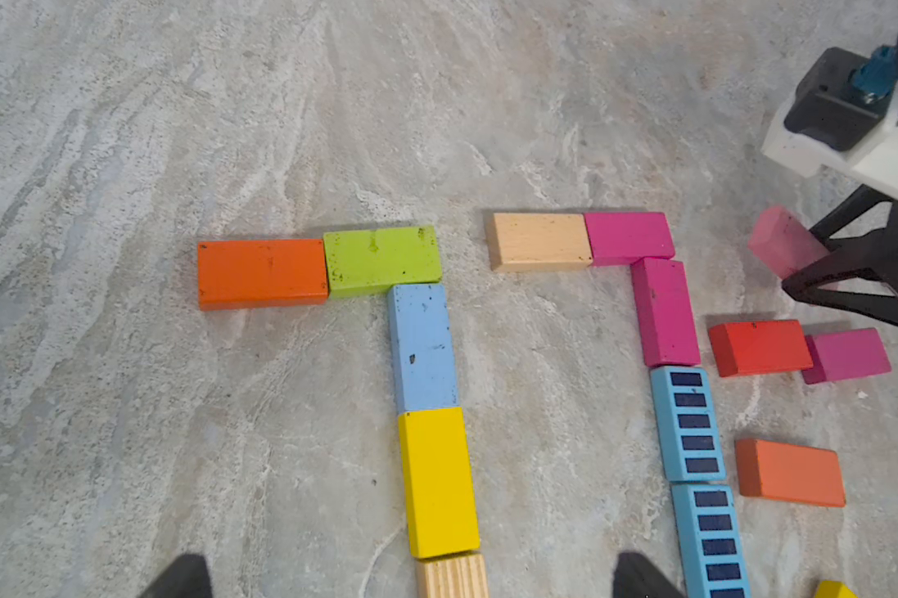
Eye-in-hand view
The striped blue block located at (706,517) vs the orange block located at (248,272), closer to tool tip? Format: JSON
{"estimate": "orange block"}
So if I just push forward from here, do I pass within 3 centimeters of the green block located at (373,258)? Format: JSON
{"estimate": false}
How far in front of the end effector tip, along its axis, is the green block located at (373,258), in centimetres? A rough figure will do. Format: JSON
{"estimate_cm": 19}
